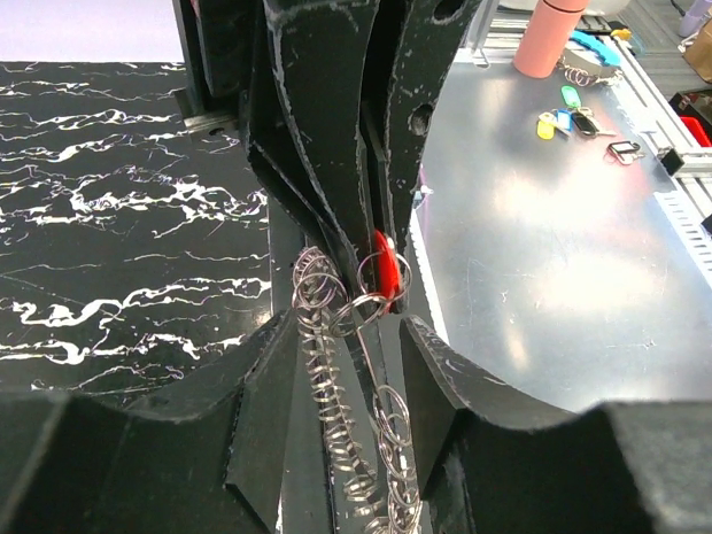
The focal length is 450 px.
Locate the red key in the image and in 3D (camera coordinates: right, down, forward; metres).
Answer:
(381,270), at (0.009, 0.001, 0.149)

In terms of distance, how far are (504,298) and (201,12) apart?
441mm

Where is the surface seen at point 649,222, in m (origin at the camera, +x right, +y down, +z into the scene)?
(0.374, -0.057, 0.564)

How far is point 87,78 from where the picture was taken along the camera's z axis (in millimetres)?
602

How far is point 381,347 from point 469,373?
1.135ft

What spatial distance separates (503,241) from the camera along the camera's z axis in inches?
20.54

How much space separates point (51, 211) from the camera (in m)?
0.48

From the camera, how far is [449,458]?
6.8 cm

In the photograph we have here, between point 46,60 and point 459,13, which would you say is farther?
point 46,60

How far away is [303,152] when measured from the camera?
4.56 inches

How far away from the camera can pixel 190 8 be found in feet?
0.35

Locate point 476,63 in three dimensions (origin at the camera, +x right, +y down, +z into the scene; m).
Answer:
(0.191, -0.323, 0.708)

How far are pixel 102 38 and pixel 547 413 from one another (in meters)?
0.77

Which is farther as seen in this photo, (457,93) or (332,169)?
(457,93)

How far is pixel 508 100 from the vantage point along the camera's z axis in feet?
2.18

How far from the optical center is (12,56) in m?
0.61

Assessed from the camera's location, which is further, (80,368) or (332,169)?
(80,368)

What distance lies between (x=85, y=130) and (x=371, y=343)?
0.44 meters
